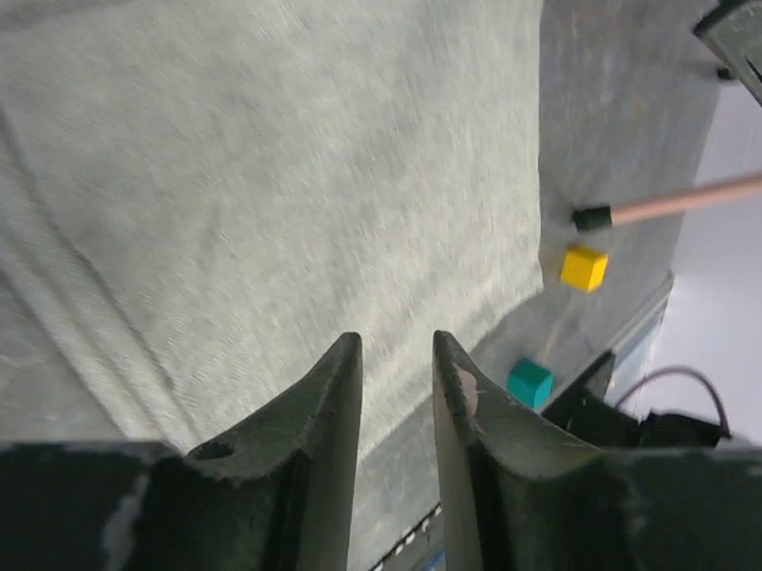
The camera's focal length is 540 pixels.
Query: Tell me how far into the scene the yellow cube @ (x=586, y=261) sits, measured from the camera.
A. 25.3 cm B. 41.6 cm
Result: B.
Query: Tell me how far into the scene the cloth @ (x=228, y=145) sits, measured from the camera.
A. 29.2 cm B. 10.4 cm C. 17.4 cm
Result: C.
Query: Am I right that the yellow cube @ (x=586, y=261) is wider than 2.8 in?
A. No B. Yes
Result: A.
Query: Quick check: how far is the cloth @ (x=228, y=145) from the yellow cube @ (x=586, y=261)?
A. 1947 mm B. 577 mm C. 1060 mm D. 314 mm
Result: D.
